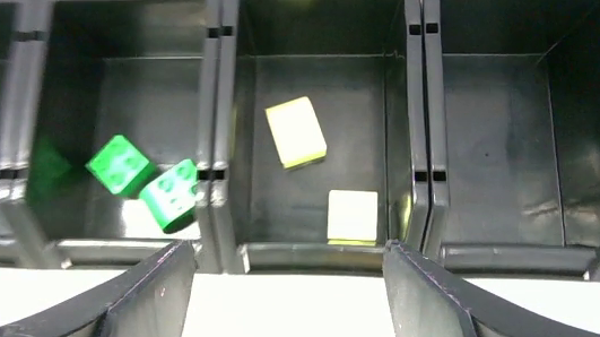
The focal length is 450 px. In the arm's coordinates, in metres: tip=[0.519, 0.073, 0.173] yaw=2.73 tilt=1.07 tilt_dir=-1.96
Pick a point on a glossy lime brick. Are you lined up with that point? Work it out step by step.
Glossy lime brick: at (118, 166)
Spot straight below the gripper: (301, 267)
Offset right in the image: about -0.129 m
Offset up in the image: about 0.070 m
Image right, in the arm's axes = (cos(yaw), sin(yaw)) = (cos(2.73), sin(2.73)) = (-0.916, 0.400)
Image up, in the arm's axes = (-sin(yaw), cos(yaw)) = (-0.400, -0.916)
Move = offset right * image right + offset up * image up = -0.129 * (-0.916, 0.400) + 0.070 * (-0.400, -0.916) = (0.090, -0.116) m
Target = tip + move = (0.519, 0.073) + (0.090, -0.116) = (0.609, -0.043) m
Length of the move = sqrt(0.090^2 + (-0.116)^2) = 0.147 m
Lined up (within 0.02 m)? 0.147 >= 0.02, so no
